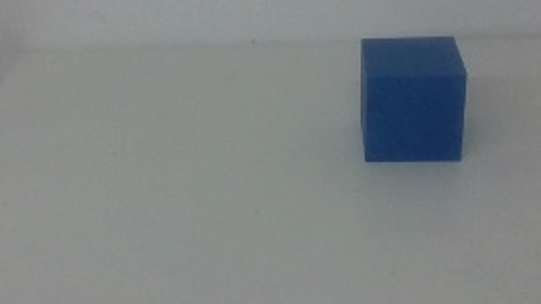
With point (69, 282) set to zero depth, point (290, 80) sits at 6.9 inches.
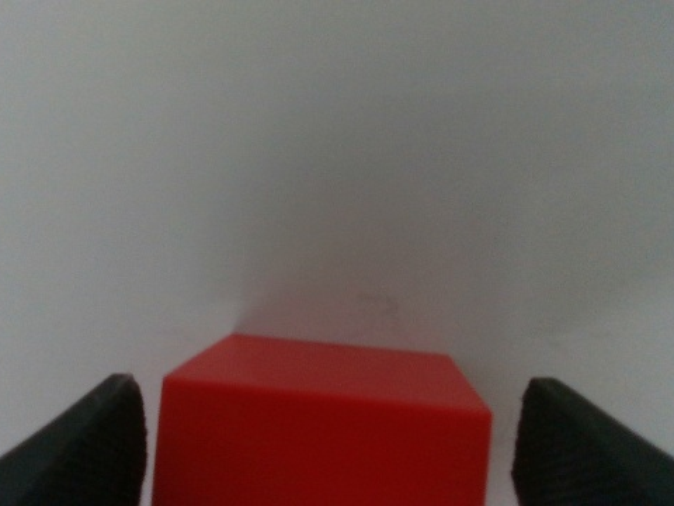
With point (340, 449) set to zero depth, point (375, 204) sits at 2.0 inches.
